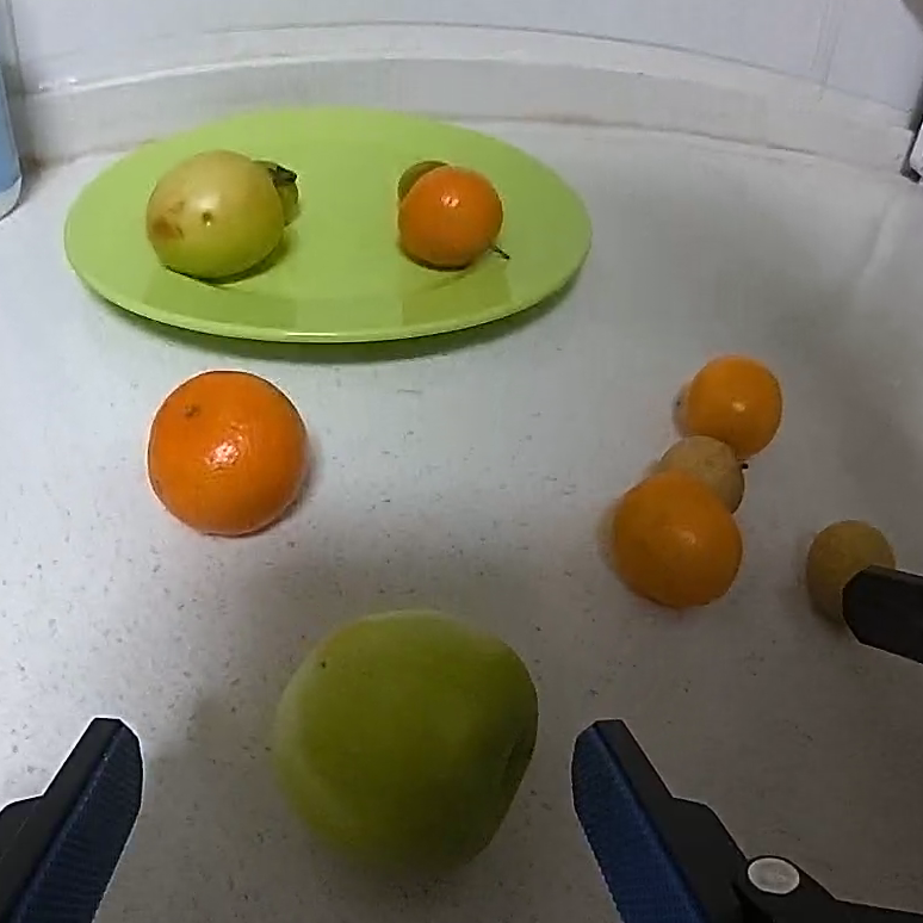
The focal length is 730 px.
Do you know how wide the green apple at x=409, y=717 is? 44 mm
How far does the yellow-green fruit at x=846, y=550 lie from the point of view of this shot? 167 mm
Find the distance between the green plate at x=342, y=280 and the camera. 262 mm
